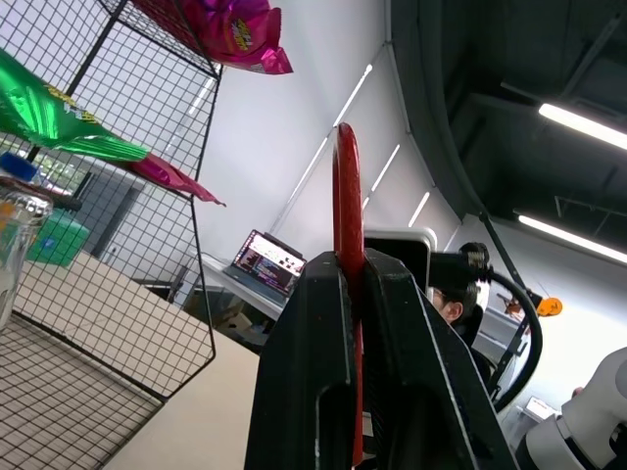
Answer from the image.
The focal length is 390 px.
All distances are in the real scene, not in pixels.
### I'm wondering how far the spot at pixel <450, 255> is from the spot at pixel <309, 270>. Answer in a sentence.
The Euclidean distance from the spot at pixel <309, 270> to the spot at pixel <450, 255> measures 13.4cm.

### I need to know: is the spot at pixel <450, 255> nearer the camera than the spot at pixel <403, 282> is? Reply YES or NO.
NO

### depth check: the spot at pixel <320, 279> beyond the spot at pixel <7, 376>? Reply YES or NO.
NO

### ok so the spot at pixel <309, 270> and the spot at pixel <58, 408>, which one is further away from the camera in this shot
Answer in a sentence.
Ranking the spot at pixel <309, 270> and the spot at pixel <58, 408> by depth, the farther comes out as the spot at pixel <58, 408>.

